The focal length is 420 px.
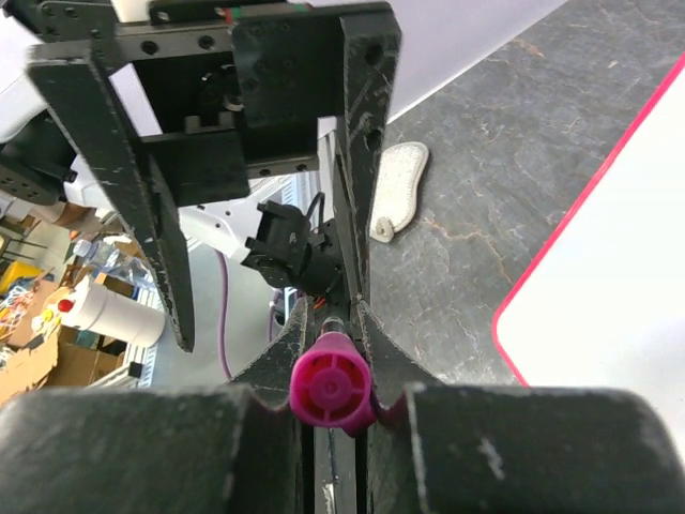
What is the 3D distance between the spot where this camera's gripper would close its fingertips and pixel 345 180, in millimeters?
65

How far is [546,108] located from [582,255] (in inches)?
10.42

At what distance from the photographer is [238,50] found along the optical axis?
14.7 cm

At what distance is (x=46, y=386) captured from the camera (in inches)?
79.63

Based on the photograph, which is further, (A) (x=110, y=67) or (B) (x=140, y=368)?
(B) (x=140, y=368)

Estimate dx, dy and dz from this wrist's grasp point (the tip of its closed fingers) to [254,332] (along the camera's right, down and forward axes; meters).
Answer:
(-0.132, 0.097, 0.497)

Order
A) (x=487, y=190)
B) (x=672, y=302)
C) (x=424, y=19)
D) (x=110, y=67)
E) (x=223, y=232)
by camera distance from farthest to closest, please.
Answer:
(x=424, y=19) > (x=487, y=190) > (x=223, y=232) > (x=672, y=302) > (x=110, y=67)

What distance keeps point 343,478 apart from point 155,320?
52.8 cm

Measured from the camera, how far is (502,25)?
2.001 feet

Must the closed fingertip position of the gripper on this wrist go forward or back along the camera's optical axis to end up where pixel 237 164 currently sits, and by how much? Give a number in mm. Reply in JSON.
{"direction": "forward", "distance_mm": 50}

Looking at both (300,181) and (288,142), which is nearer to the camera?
(288,142)

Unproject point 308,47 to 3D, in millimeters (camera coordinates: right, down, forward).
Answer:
(-12, -77, 152)

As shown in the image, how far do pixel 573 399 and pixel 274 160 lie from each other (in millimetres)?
202

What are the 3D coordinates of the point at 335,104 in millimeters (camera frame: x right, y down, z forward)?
(-2, -63, 172)

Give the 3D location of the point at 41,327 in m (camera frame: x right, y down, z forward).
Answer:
(-1.793, 0.415, 2.475)

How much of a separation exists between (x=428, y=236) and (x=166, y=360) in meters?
0.55

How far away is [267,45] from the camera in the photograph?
148mm

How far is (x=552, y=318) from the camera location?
32.7 cm

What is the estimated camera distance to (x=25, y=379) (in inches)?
84.96

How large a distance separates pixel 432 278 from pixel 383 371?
0.41m

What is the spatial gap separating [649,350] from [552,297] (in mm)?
78

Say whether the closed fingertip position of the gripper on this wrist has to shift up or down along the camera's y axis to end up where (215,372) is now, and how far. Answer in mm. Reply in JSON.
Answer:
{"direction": "down", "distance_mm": 163}

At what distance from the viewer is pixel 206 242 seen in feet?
1.50

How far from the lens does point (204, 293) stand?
78.8 centimetres

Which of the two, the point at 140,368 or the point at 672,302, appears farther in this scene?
the point at 140,368

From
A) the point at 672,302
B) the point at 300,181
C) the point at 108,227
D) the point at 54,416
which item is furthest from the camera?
the point at 108,227

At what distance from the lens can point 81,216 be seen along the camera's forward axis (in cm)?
144.4
